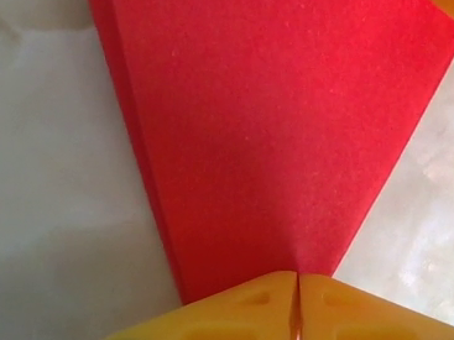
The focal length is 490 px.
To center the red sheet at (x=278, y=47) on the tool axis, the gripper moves 0.3 cm left and 4.8 cm up.
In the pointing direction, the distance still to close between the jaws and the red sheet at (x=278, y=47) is 0.7 cm.
